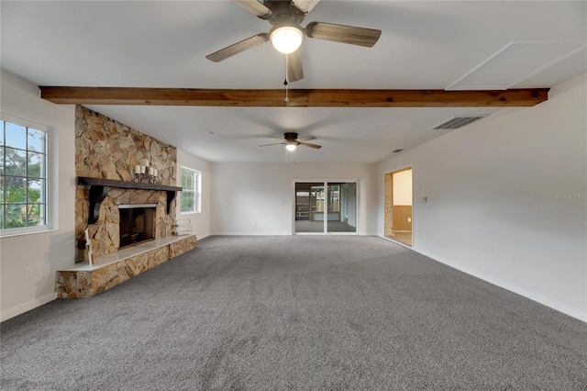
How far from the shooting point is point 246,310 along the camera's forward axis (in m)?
2.54

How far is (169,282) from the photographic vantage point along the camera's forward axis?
341 cm

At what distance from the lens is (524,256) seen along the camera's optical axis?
2986 mm

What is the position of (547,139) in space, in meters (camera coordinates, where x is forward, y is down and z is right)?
(2.73, -0.66, 2.96)

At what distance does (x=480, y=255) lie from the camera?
3654 millimetres

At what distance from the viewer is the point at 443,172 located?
14.9ft

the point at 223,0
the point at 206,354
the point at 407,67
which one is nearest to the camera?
the point at 223,0

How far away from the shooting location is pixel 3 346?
1918 millimetres

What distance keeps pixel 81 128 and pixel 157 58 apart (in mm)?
2010

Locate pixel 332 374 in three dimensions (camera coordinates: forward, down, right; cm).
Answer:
(163, 124, 27)

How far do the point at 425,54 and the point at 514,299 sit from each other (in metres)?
3.01

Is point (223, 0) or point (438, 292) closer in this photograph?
point (223, 0)

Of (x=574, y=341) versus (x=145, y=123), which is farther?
(x=145, y=123)

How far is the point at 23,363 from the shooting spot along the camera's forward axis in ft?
5.68

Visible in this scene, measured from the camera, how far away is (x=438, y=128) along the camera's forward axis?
4.12 metres

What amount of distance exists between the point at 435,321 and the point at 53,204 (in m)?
4.55

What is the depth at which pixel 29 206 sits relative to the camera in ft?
8.92

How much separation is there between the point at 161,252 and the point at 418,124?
16.7ft

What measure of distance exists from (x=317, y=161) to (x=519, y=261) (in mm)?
5287

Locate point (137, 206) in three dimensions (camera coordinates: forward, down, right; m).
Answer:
(4.42, 0.20, -2.95)

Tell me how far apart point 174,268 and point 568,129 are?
563 centimetres

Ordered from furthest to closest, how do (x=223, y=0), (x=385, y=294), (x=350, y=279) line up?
(x=350, y=279) > (x=385, y=294) > (x=223, y=0)

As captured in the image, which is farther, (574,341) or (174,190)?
(174,190)
